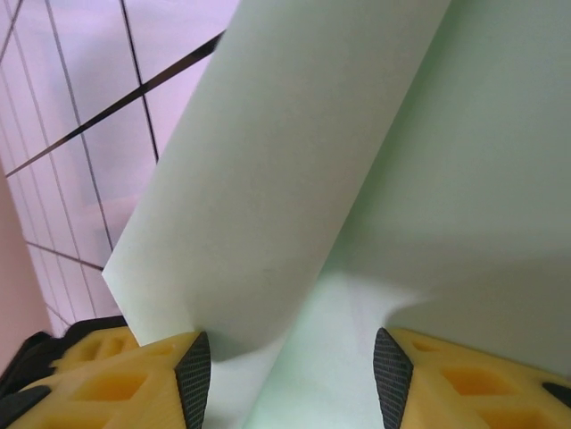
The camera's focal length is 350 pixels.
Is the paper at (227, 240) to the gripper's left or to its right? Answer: left
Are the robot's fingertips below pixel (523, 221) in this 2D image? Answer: yes
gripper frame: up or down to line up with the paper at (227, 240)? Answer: up
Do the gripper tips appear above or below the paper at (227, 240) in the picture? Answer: below
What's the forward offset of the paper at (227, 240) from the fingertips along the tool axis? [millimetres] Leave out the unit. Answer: 14
